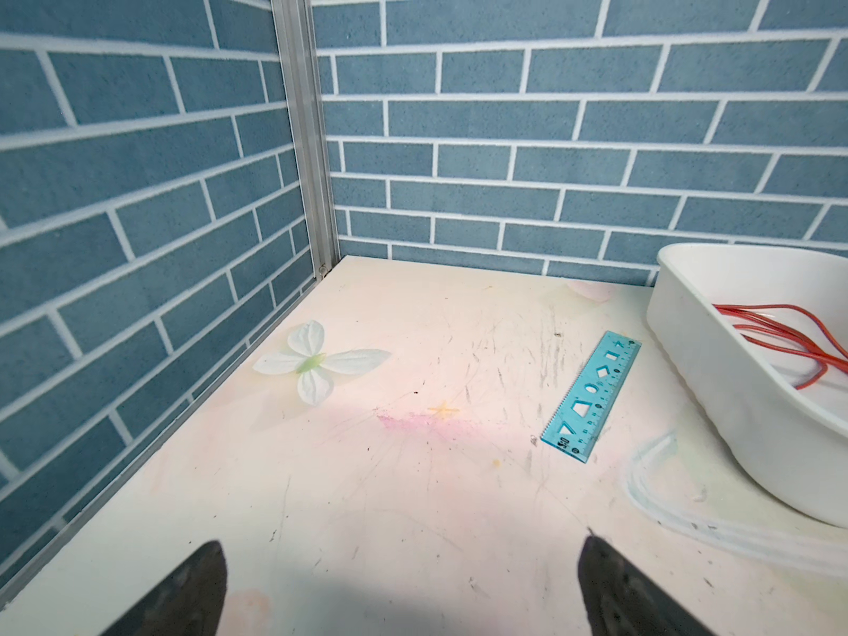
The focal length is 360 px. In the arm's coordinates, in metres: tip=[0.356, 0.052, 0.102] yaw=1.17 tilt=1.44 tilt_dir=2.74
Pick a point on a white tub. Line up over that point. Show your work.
White tub: at (813, 451)
Going straight down, the gripper lands: below the image
Offset right in the image ~ 0.223 m
Offset up in the image ~ 0.075 m
Image right, in the arm's axes = (cos(yaw), sin(yaw)) = (cos(1.17), sin(1.17)) = (0.390, 0.921)
Image up, in the arm's axes = (-sin(yaw), cos(yaw)) = (-0.921, 0.390)
Move = offset right * image right + offset up * image up = 0.223 * (0.390, 0.921) + 0.075 * (-0.921, 0.390) = (0.018, 0.235) m
New position = tip + move = (0.356, 0.052) + (0.018, 0.235) = (0.374, 0.287) m
Length of the move = sqrt(0.018**2 + 0.235**2) = 0.236 m
Lined up before the move (within 0.02 m)? 0.236 >= 0.02, so no
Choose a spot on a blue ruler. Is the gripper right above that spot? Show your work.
Blue ruler: at (573, 429)
Going straight down, the gripper lands: below the image
Offset right in the image ~ 0.128 m
Offset up in the image ~ 0.128 m
Image right, in the arm's axes = (cos(yaw), sin(yaw)) = (cos(1.17), sin(1.17)) = (0.390, 0.921)
Image up, in the arm's axes = (-sin(yaw), cos(yaw)) = (-0.921, 0.390)
Move = offset right * image right + offset up * image up = 0.128 * (0.390, 0.921) + 0.128 * (-0.921, 0.390) = (-0.068, 0.168) m
New position = tip + move = (0.356, 0.052) + (-0.068, 0.168) = (0.288, 0.220) m
Length of the move = sqrt((-0.068)**2 + 0.168**2) = 0.181 m
Lined up (within 0.02 m)? 0.181 >= 0.02, so no
